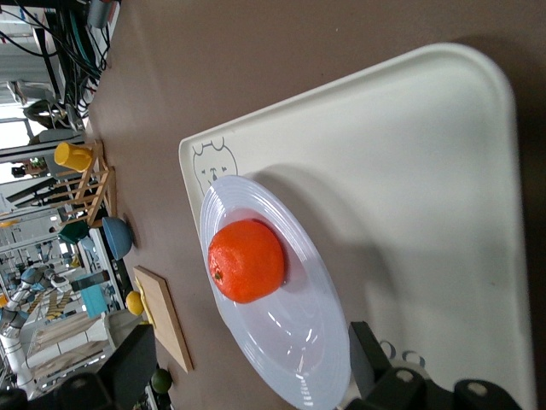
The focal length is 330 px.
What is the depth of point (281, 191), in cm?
29.0
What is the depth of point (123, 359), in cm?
11.8
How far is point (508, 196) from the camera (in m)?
0.14
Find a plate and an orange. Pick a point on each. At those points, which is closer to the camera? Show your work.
Plate: pixel (299, 342), depth ≈ 33.5 cm
Orange: pixel (248, 260), depth ≈ 27.0 cm
Compare the depths: 27.0 < 33.5
Closer to the camera: orange
